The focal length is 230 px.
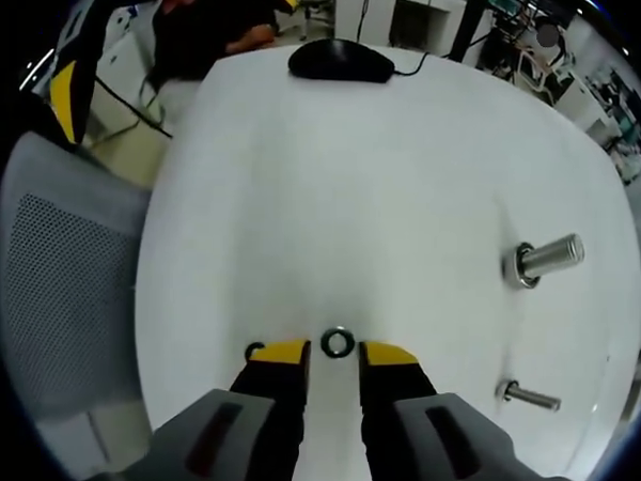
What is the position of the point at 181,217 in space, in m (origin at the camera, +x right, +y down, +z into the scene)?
(-0.105, -0.018, 0.148)

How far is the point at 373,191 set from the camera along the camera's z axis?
14.7 centimetres

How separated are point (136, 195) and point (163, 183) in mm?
32

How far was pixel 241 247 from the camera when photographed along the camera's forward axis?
0.457ft

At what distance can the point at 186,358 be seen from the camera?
4.65 inches

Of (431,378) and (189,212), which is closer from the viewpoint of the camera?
(431,378)

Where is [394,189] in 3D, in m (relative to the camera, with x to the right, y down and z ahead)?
(0.051, -0.035, 0.148)

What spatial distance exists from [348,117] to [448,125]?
95 millimetres

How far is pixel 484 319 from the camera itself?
119mm

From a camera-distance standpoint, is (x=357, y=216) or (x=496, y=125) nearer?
(x=357, y=216)

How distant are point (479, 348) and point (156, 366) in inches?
9.05

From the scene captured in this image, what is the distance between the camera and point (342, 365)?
11.6 centimetres

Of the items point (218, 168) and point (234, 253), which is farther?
point (218, 168)

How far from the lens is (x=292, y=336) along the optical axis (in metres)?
0.122

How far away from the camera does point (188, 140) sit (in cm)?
17.2

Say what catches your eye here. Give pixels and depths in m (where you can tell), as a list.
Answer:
- large bolt (546, 260)
- flat washer (338, 343): 0.120 m

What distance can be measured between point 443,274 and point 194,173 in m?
0.199

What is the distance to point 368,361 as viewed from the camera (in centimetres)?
8.3
